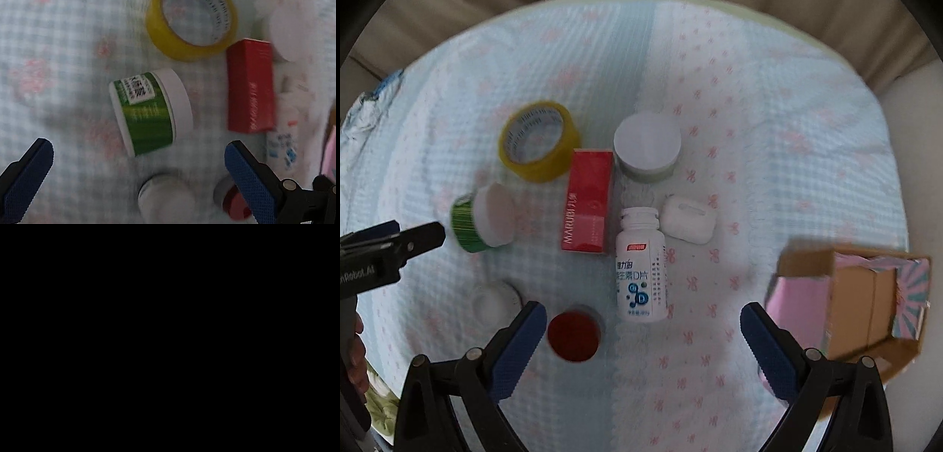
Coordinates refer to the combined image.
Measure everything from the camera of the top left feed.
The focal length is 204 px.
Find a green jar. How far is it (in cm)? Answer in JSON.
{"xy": [151, 111], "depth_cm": 15.2}
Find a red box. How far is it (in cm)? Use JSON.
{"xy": [250, 86], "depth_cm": 18.8}
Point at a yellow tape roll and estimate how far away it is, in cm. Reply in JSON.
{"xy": [191, 11], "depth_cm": 22.4}
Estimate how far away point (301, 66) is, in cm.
24.3
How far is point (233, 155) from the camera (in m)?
0.099
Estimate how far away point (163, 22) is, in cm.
18.0
